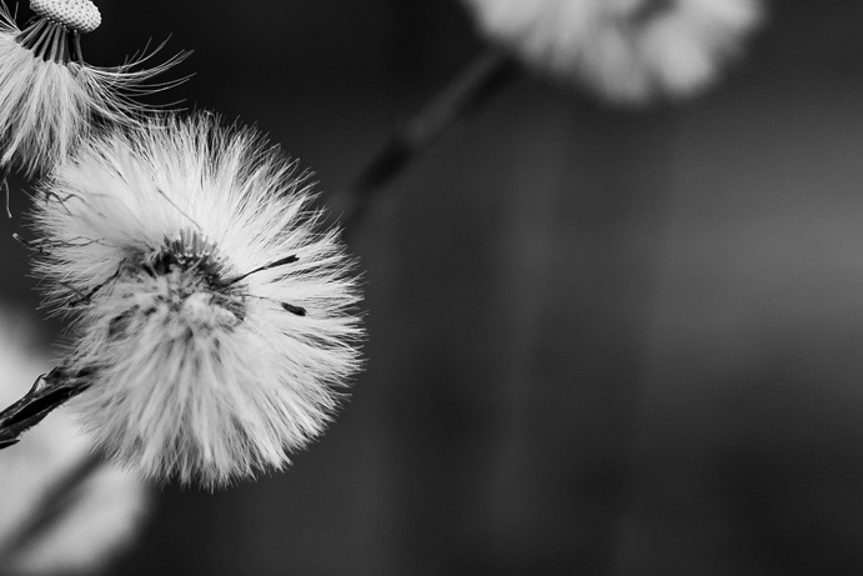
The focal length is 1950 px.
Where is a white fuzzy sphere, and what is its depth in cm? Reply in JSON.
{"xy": [199, 297], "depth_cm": 20.5}
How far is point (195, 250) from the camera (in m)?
0.206
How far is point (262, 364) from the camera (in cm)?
20.9
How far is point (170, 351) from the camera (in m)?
0.204
